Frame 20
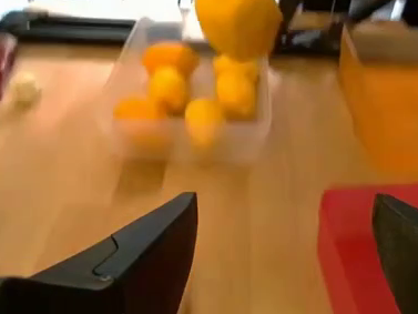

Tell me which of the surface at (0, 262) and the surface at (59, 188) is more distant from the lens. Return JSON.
{"value": "surface at (59, 188)"}
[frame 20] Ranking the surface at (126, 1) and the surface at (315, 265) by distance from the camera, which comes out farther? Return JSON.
{"value": "surface at (126, 1)"}
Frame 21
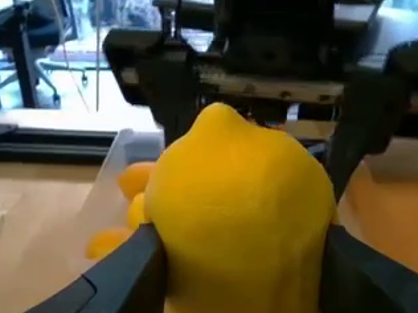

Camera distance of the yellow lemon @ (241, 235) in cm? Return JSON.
{"value_cm": 8.7}
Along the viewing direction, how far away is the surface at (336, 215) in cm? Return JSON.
{"value_cm": 10.2}
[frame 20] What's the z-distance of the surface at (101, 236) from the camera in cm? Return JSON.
{"value_cm": 35.4}
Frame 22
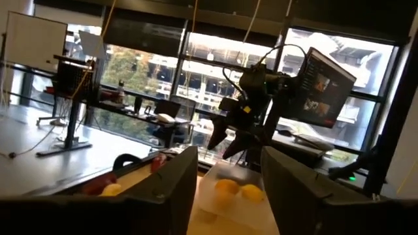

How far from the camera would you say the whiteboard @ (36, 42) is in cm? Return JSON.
{"value_cm": 331.4}
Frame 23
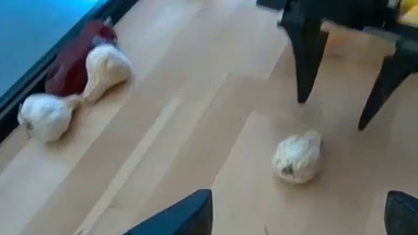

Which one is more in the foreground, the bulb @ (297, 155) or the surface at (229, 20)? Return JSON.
{"value": "bulb @ (297, 155)"}
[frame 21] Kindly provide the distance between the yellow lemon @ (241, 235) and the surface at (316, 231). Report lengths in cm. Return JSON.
{"value_cm": 1.8}
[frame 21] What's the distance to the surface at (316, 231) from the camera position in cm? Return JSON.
{"value_cm": 9.3}
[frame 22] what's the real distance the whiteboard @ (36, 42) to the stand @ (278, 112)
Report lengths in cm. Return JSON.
{"value_cm": 411.9}
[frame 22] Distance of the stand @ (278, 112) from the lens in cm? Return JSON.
{"value_cm": 77.6}
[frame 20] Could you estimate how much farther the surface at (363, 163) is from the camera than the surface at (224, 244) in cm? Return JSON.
{"value_cm": 6.6}
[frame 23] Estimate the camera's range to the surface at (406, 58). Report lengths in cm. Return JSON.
{"value_cm": 25.0}
